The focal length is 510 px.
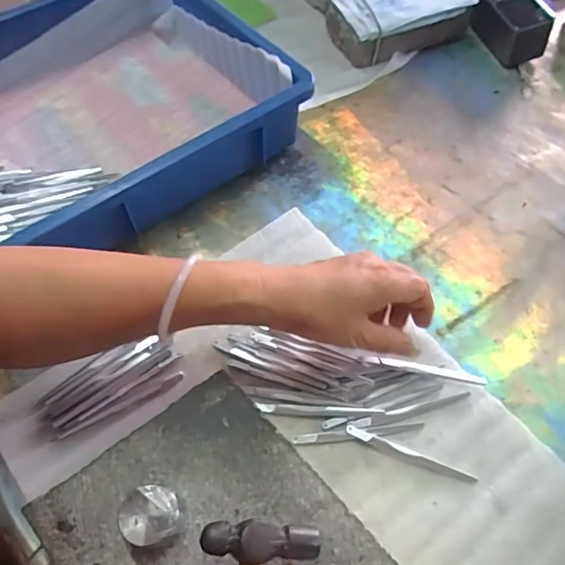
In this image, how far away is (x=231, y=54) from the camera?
0.587 metres

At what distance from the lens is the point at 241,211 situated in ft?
1.693

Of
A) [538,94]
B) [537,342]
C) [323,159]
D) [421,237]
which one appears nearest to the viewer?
[537,342]

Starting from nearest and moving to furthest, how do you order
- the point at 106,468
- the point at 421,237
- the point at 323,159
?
the point at 106,468 → the point at 421,237 → the point at 323,159

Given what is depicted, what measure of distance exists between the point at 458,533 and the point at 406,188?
330mm

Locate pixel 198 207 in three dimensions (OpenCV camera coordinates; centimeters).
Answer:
(-8.2, -7.2, 52.2)

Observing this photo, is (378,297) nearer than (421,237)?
Yes

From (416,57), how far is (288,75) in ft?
0.738

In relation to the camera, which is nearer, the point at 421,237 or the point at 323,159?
the point at 421,237

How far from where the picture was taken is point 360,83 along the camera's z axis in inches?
24.24

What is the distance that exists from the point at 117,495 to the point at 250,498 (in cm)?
8.3

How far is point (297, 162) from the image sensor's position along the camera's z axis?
0.557 meters

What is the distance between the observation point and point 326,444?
1.253 ft

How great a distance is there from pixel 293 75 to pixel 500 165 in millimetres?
233

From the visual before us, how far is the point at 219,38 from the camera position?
0.592m

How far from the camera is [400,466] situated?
37.1 cm

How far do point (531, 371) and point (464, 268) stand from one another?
0.368 ft

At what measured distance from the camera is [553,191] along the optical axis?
0.522m

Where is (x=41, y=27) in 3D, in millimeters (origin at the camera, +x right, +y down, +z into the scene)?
(-255, -268, 596)

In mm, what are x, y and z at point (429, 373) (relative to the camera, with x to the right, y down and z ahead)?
(120, 75, 408)

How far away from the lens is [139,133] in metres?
0.574

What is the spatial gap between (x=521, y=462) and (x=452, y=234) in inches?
8.80
